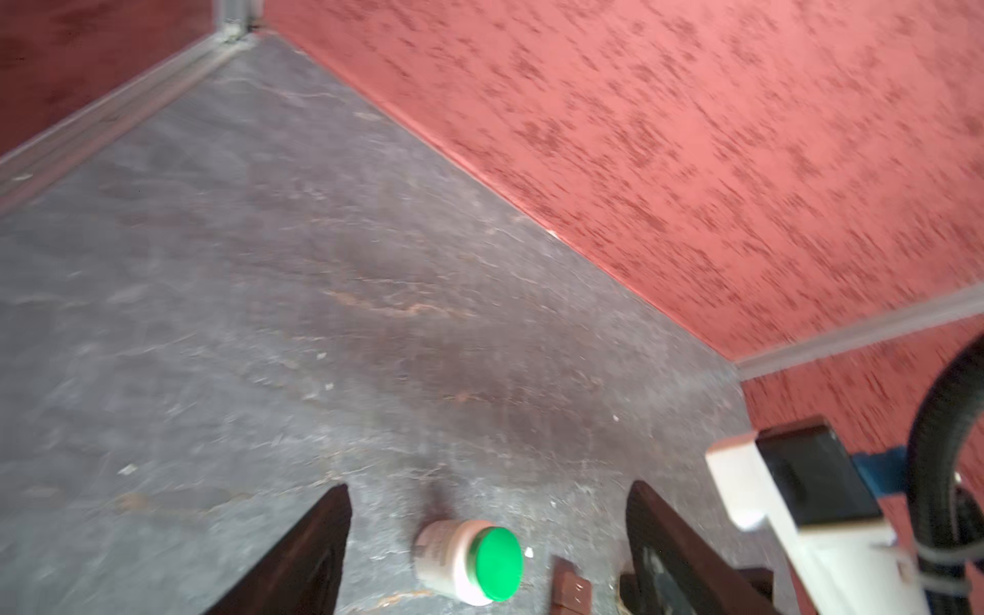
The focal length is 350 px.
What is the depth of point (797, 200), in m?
0.545
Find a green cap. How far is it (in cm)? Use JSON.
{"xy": [497, 554], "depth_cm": 24.4}
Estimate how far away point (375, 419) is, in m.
0.340
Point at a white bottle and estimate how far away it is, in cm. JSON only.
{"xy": [466, 554], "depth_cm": 24.9}
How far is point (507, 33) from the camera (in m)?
0.450
